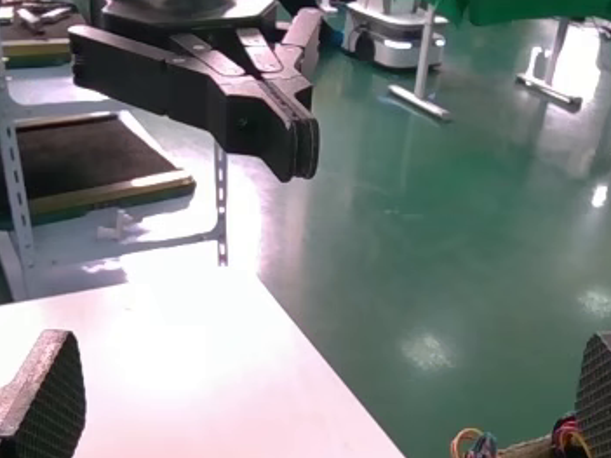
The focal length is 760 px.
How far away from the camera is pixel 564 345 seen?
215.8 centimetres

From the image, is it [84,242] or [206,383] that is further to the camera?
[84,242]

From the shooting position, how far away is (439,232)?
8.832ft

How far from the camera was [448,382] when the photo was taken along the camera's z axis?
198.2cm

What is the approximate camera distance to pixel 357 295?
2.323 meters

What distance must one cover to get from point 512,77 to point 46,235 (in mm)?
3156

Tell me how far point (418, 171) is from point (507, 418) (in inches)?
56.97

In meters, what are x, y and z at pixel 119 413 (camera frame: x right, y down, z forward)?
(-0.210, 0.207, 0.829)

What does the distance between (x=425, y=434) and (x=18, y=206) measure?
1.065 m

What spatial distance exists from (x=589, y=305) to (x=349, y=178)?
3.524 feet

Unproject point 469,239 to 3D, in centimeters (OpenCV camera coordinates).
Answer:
(56.4, 4.2, 267.0)

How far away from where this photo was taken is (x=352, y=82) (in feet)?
13.338

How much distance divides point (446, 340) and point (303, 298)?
437mm

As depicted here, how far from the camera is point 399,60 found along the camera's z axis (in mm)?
4150

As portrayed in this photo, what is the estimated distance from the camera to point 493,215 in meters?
2.837

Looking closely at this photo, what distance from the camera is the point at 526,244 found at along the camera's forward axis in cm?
265.9

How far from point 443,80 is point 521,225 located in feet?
5.236

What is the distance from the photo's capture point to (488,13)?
11.128ft

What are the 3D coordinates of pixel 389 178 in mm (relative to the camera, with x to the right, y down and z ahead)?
(326, -193, 3057)
